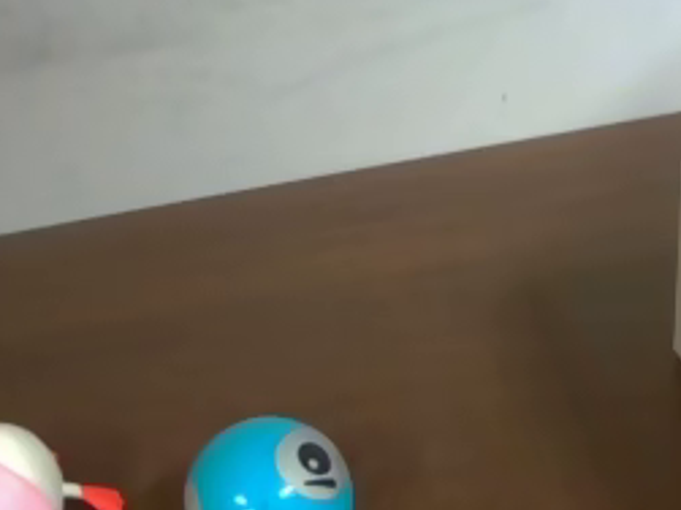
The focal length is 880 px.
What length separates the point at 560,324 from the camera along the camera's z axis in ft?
1.41

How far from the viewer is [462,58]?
0.60m

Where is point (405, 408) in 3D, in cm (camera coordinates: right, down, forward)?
(2.9, 6.8, 39.3)

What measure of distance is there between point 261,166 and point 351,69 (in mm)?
93

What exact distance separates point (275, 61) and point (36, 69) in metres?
0.16

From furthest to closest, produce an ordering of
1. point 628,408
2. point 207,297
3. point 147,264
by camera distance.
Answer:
point 147,264, point 207,297, point 628,408

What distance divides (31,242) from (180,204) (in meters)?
0.11

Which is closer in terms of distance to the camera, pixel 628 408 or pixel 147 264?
pixel 628 408

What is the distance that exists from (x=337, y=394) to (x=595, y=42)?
0.34 meters

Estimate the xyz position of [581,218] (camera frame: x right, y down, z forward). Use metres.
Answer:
(0.140, -0.021, 0.519)

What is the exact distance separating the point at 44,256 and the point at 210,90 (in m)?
0.16

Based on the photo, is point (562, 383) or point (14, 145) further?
point (14, 145)

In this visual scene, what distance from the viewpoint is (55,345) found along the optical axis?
486 mm

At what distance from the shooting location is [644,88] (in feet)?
2.05

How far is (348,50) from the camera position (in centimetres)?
59.5

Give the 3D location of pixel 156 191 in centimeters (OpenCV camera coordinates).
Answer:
(-13.3, -4.6, 62.9)

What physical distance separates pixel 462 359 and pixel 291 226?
0.618 feet

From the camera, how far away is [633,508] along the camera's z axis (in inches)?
12.66

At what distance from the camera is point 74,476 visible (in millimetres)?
387

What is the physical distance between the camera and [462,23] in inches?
23.33

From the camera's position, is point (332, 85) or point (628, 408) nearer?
point (628, 408)

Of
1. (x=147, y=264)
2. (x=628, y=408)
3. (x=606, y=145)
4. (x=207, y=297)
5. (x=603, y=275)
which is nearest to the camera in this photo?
(x=628, y=408)

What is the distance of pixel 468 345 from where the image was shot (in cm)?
42.8
